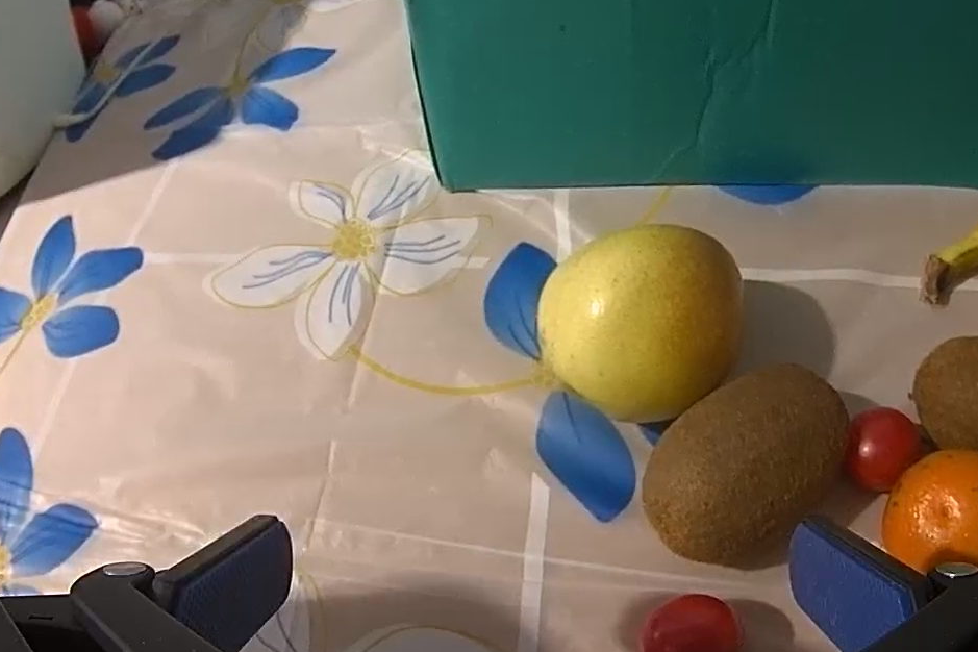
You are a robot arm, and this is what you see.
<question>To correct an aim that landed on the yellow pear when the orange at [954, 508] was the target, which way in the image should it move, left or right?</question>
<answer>right</answer>
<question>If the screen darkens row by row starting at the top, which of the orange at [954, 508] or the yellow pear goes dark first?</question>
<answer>the yellow pear</answer>
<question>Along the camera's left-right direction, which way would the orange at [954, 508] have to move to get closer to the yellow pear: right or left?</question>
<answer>left</answer>
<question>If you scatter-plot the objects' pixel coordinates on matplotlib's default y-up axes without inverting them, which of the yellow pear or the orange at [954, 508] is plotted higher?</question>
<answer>the orange</answer>
